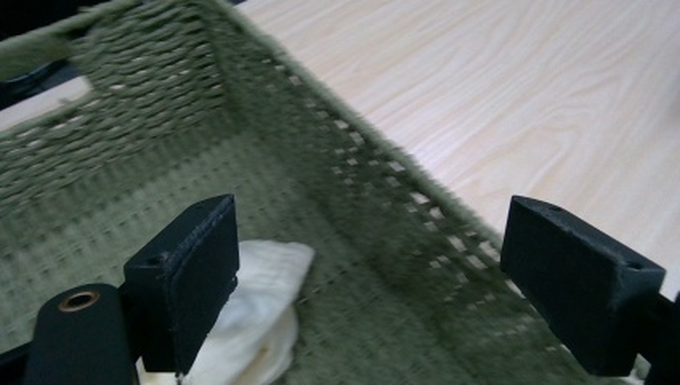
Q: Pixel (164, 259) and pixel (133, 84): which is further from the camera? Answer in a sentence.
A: That's pixel (133, 84).
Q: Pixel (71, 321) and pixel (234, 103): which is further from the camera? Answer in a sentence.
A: That's pixel (234, 103).
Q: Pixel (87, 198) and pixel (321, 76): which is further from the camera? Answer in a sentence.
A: That's pixel (321, 76).
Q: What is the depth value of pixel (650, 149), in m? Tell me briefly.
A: 0.300m from the camera.
